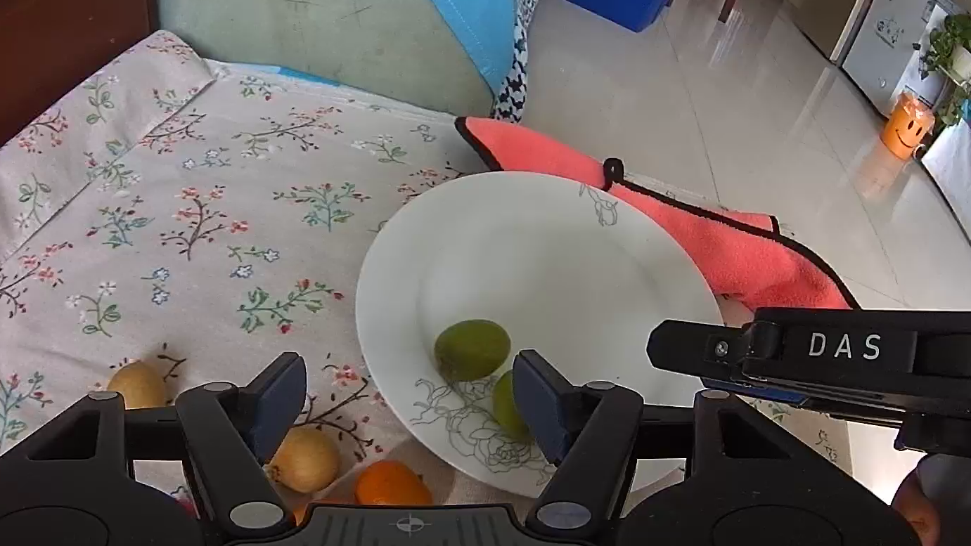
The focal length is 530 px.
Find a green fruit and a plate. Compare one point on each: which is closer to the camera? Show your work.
Green fruit: pixel (472, 348), depth ~ 22.7 cm
Plate: pixel (545, 256), depth ~ 30.0 cm
Compare the depths: 22.7 < 30.0
Closer: green fruit
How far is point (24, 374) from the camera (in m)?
0.202
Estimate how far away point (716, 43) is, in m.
1.708
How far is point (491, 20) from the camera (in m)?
0.365
